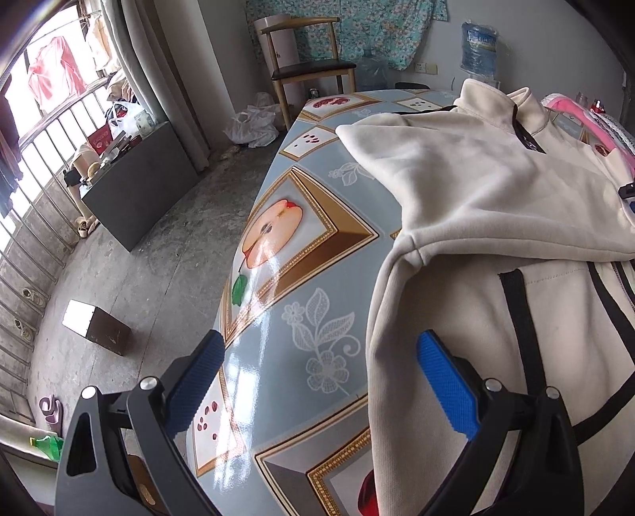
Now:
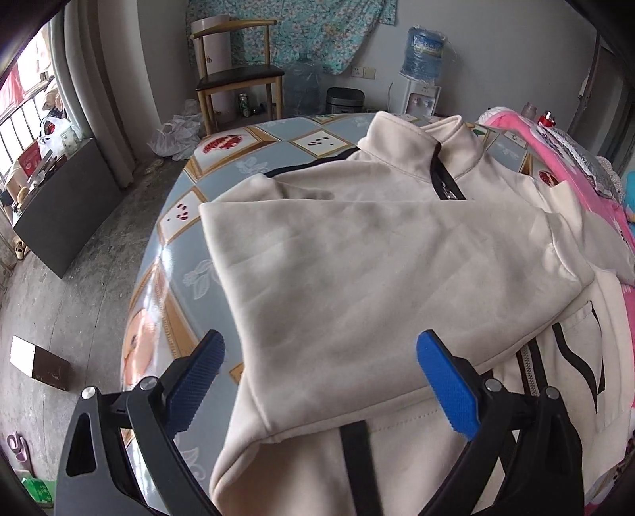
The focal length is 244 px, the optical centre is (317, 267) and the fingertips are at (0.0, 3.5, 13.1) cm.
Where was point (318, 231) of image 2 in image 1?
[442, 150]
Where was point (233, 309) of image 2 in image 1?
[386, 180]
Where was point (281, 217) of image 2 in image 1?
[411, 136]
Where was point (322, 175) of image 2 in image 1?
[433, 119]
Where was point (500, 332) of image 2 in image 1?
[592, 234]
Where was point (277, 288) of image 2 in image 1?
[423, 171]
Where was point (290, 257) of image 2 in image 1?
[426, 157]
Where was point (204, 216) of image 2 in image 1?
[342, 133]
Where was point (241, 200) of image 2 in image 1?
[374, 124]
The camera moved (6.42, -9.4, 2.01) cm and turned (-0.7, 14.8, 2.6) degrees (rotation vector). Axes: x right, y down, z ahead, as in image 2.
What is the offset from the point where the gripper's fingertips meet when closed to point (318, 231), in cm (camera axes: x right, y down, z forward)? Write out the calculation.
In image 1: (442, 150)
Lens distortion: too large to triangulate
Depth by eye ≈ 19.9 cm
Right of the camera = (x - centre x) · depth / focal length = (318 - 317) · 19.9 / 244 = 0.1 cm
Down from the camera = (y - centre y) · depth / focal length = (231 - 267) · 19.9 / 244 = -2.9 cm
From the fingertips = (right, down, depth) - fingertips = (0.1, -2.9, 19.9) - (0.0, 3.5, 13.1) = (0.1, -6.4, 6.8) cm
Between the fingers? no
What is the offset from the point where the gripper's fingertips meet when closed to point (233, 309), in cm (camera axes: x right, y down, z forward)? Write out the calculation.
In image 1: (386, 180)
Lens distortion: small
With the camera's turn undone = (386, 180) rotated by (0.7, -14.8, -2.6) degrees = (317, 178)
Disparity in y = 178 - 309 = -131 px
Pixels from centre = 178 - 267 = -89 px
Depth = (focal length · move down - pixels from centre · move ahead) / disparity = (244 · (-9.4) - (-89) · 2.01) / (-131) = (-2293.6 - (-178.89)) / (-131) = -2114.71 / (-131) = 16.1 cm
Right of the camera ≈ -5.8 cm
Down from the camera ≈ 2.9 cm
From the fingertips = (right, down, depth) - fingertips = (-5.8, 2.9, 16.1) - (0.0, 3.5, 13.1) = (-5.8, -0.6, 3.0) cm
Between the fingers? no
